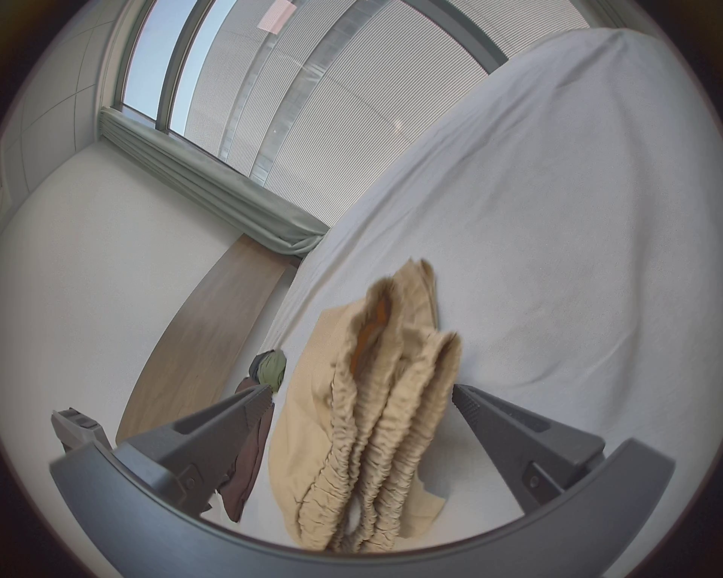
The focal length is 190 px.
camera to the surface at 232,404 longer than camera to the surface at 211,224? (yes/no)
No.
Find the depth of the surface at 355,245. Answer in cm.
48.0
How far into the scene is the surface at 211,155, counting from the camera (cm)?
95.7
